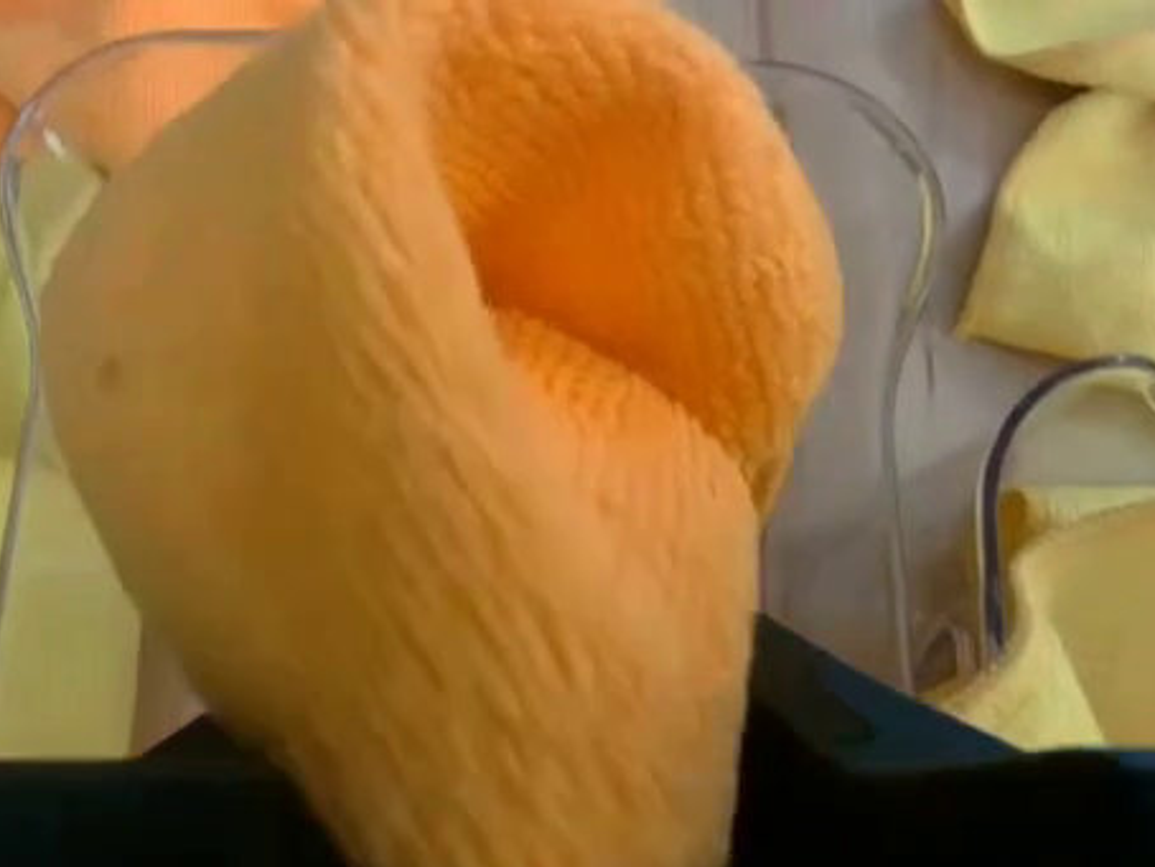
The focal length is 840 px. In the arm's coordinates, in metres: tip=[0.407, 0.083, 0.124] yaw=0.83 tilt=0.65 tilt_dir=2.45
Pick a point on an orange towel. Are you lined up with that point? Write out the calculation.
Orange towel: pixel (443, 296)
Where the gripper would land if lowered straight down: (545, 595)
Error right in the picture: about -0.011 m
Error up in the picture: about 0.015 m
Picture right, in the arm's axes = (cos(yaw), sin(yaw)) = (cos(0.83), sin(0.83)) = (0.675, 0.738)
Picture up, in the arm's axes = (-sin(yaw), cos(yaw)) = (-0.738, 0.675)
Move = error right * picture right + error up * picture up = -0.011 * (0.675, 0.738) + 0.015 * (-0.738, 0.675) = (-0.018, 0.002) m
New position = tip + move = (0.407, 0.083) + (-0.018, 0.002) = (0.389, 0.085) m
Distance to move = sqrt((-0.018)^2 + 0.002^2) = 0.018 m
Lined up (within 0.02 m)? 0.018 < 0.02, so yes
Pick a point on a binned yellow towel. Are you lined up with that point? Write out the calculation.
Binned yellow towel: pixel (1133, 265)
Where the gripper would land if lowered straight down: (545, 595)
Error right in the picture: about 0.178 m
Error up in the picture: about 0.107 m
Picture right, in the arm's axes = (cos(yaw), sin(yaw)) = (cos(0.83), sin(0.83)) = (0.675, 0.738)
Picture up, in the arm's axes = (-sin(yaw), cos(yaw)) = (-0.738, 0.675)
Move = error right * picture right + error up * picture up = 0.178 * (0.675, 0.738) + 0.107 * (-0.738, 0.675) = (0.041, 0.204) m
New position = tip + move = (0.407, 0.083) + (0.041, 0.204) = (0.448, 0.287) m
Distance to move = sqrt(0.041^2 + 0.204^2) = 0.208 m
Lined up (within 0.02 m)? 0.208 >= 0.02, so no
